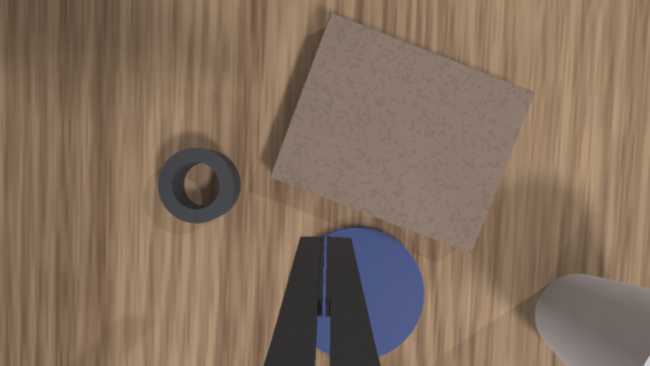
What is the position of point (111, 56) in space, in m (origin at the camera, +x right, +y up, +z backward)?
(-0.154, 0.091, -0.236)

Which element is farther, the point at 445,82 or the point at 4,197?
the point at 4,197

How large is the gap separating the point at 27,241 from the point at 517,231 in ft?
1.18

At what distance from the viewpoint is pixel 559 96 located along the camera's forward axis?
23.9 cm

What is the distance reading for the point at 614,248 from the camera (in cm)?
24.4

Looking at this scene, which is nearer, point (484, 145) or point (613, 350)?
point (613, 350)

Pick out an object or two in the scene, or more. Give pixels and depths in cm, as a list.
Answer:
- box (401, 133): 21.9 cm
- cup (595, 321): 18.9 cm
- coaster (382, 288): 24.0 cm

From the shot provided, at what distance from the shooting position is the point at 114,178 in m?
0.24

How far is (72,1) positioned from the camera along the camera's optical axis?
0.23 meters

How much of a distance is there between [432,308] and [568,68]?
7.92 inches

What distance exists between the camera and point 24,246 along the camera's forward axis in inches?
9.51

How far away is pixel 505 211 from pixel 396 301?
10.4 cm

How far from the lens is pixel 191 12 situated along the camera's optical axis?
0.772 ft

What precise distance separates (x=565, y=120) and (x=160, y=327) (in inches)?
13.18

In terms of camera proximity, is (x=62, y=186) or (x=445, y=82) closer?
(x=445, y=82)

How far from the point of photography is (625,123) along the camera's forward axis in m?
0.24

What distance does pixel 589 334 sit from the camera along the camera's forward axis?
0.618 feet

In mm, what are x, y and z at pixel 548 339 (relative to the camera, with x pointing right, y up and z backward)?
(156, -109, -229)
